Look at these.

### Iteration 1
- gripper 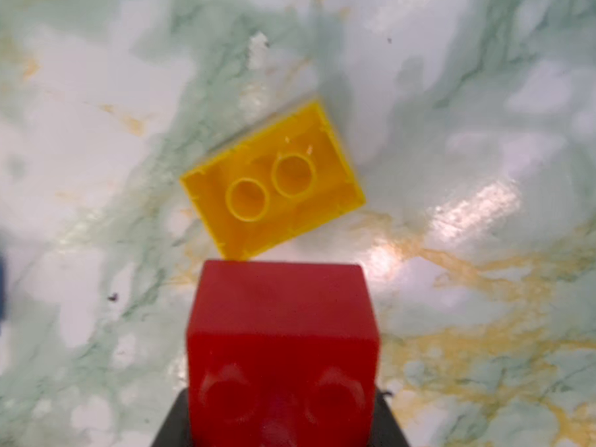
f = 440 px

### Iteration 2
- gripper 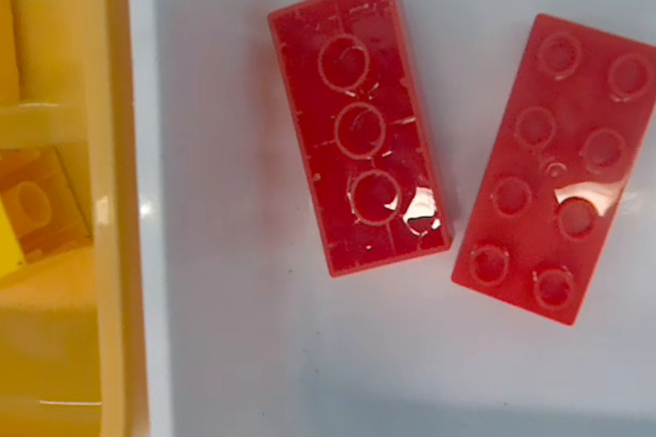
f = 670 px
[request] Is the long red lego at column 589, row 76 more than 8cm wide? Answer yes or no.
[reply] no
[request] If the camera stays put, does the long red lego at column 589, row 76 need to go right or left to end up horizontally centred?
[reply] left
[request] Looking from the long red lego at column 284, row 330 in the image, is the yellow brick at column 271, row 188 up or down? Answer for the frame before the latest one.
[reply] up
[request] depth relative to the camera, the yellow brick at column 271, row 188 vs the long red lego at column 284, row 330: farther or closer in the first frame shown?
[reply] farther
